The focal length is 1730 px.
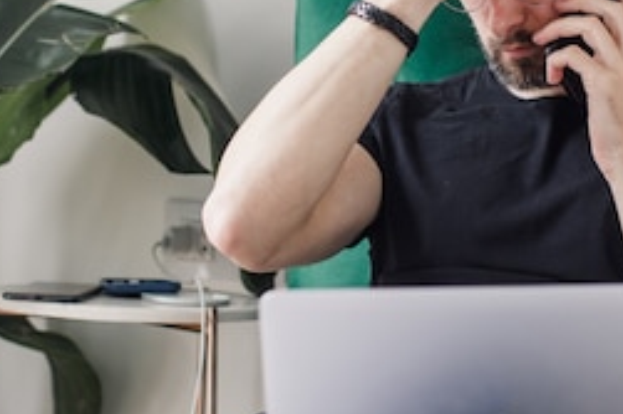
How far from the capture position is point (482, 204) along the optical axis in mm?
1609

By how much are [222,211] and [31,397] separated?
109 centimetres

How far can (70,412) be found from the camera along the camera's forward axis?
96.8 inches

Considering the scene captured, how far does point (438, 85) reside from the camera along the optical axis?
1765 mm

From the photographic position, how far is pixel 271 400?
1.07 metres

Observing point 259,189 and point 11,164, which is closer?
point 259,189

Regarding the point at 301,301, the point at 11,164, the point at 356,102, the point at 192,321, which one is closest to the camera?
the point at 301,301

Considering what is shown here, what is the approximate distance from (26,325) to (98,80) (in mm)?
374

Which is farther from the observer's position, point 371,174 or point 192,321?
point 192,321

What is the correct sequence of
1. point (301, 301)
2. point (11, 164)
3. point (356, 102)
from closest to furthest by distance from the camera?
point (301, 301) → point (356, 102) → point (11, 164)

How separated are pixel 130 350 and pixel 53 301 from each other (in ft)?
1.23

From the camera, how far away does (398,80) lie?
1.91 meters

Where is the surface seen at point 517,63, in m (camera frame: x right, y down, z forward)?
(0.19, -0.14, 1.63)

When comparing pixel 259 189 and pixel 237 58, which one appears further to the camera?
pixel 237 58

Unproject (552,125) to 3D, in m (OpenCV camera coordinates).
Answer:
(0.23, -0.08, 1.64)

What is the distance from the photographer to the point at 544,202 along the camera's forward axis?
159 centimetres

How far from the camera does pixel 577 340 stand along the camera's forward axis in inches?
40.8

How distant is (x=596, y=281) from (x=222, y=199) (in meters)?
0.35

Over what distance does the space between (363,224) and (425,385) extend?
2.14 feet

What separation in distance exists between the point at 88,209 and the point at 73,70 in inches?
11.9

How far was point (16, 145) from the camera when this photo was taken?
2.35 meters

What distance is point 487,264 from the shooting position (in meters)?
1.59

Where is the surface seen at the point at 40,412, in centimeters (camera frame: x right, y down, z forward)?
(-40, 30, 258)
